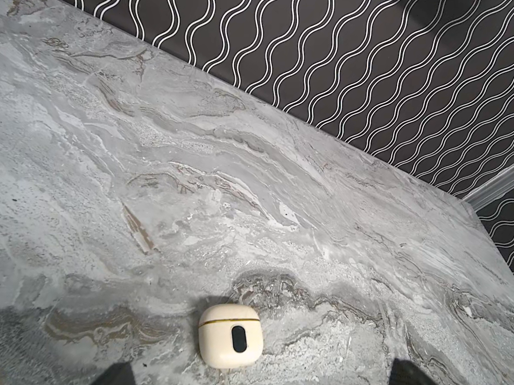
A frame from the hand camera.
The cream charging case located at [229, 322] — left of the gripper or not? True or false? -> true
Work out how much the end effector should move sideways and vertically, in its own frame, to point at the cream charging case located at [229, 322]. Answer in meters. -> Move the gripper 0.026 meters to the left and 0.090 meters down.
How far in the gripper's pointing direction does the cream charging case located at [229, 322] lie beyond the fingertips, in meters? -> About 0.110 meters, forward only.
